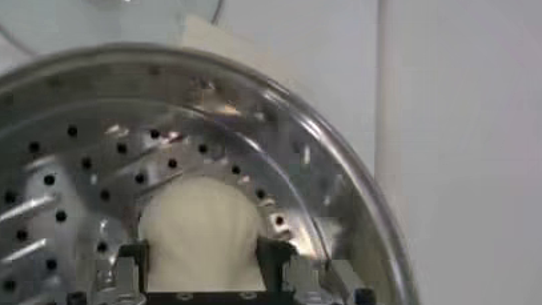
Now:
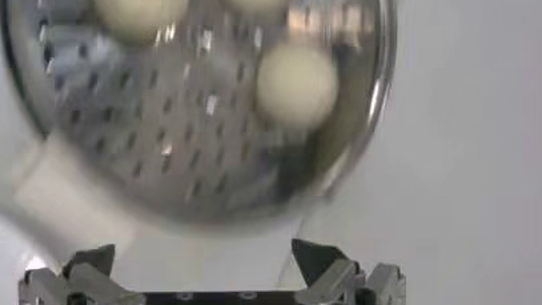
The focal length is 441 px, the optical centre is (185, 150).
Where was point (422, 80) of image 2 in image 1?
[437, 169]
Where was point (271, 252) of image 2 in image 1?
out of view
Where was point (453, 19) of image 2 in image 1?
[442, 84]
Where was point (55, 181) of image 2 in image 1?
out of view
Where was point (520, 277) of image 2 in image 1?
out of view
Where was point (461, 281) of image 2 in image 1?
out of view
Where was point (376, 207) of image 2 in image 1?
out of view
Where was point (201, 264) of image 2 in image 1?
out of view
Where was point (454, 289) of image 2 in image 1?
out of view
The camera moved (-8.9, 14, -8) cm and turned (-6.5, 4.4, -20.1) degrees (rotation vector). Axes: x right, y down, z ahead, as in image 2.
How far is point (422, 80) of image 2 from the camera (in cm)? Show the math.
Match in image 1: (437, 169)
Lens distortion: small
With the camera's turn undone = (437, 169) rotated by (6.5, -4.4, 20.1) degrees = (380, 196)
Disparity in y = 196 − 80 = 116 px
Pixels from centre = 196 − 150 = 46 px
Depth = (focal length × move down − pixels from centre × move ahead) / disparity = (441 × 14 − 46 × (-8)) / 116 = (6174 − (-368)) / 116 = 6542 / 116 = 56.4 cm
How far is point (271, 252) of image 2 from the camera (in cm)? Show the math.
Match in image 1: out of view, so can't triangulate
Depth ≈ 56.4 cm
